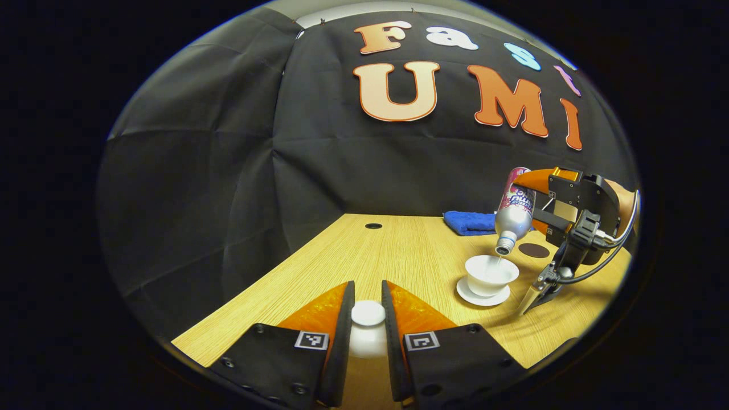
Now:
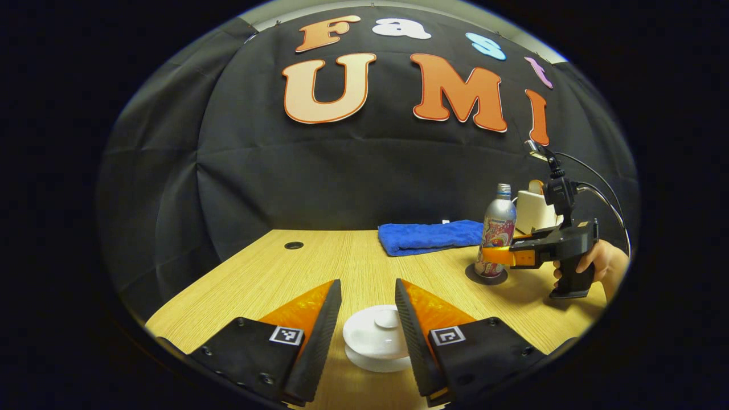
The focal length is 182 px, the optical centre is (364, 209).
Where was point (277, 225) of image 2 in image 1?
[350, 209]
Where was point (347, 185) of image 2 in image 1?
[420, 176]
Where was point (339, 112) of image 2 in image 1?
[414, 113]
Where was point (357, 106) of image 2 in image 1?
[429, 109]
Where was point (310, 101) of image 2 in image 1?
[386, 101]
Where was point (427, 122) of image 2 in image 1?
[486, 126]
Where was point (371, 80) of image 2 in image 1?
[438, 87]
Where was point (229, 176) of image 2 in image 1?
[307, 163]
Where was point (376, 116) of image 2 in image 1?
[444, 119]
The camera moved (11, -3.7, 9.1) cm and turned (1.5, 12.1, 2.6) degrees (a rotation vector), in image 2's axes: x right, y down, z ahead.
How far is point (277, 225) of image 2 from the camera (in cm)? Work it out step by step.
Match in image 1: (350, 209)
Lens distortion: too large to triangulate
Depth by eye ≈ 58.4 cm
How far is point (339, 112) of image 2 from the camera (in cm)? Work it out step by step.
Match in image 1: (414, 113)
Lens distortion: too large to triangulate
Depth by eye ≈ 46.8 cm
